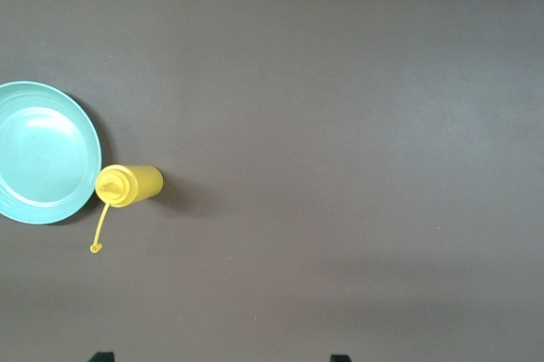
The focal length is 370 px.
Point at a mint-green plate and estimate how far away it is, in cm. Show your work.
Pixel: (31, 153)
Endpoints: (9, 217), (50, 87)
Size in pixels = √((50 - 9)² + (217 - 87)²) = 136 px
Physical size ≈ 19.8 cm
Distance = focal length · physical size / size in pixels = 370 · 19.8 / 136 = 53.9 cm
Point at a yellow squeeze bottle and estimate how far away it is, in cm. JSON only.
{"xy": [121, 185], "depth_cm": 40.4}
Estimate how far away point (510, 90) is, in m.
0.522
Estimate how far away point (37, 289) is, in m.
0.579
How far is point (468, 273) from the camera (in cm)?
57.2
